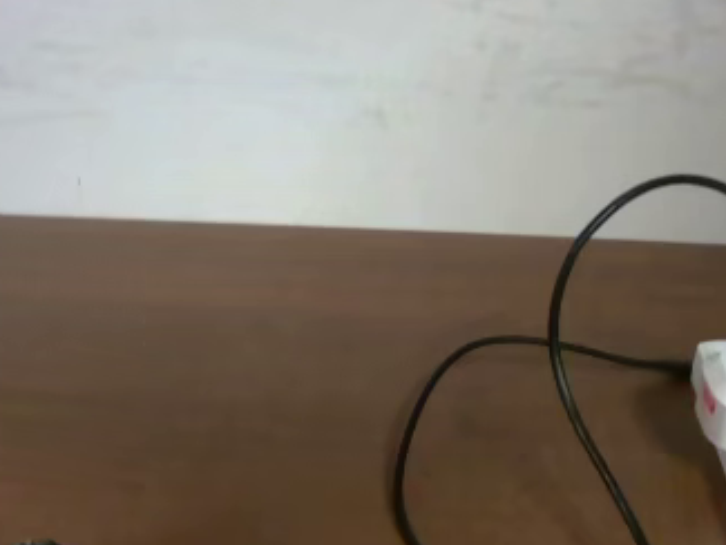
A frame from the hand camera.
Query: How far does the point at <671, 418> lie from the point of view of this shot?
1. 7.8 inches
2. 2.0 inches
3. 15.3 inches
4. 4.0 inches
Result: 3.
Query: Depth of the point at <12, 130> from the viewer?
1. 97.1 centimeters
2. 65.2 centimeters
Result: 2.
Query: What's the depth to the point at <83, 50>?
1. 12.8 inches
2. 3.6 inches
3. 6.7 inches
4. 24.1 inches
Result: 4.
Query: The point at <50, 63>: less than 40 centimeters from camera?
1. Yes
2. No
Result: 2.
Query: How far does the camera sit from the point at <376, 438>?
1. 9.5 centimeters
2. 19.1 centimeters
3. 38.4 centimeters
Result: 3.
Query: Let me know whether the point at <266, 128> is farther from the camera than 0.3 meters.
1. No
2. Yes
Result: 2.
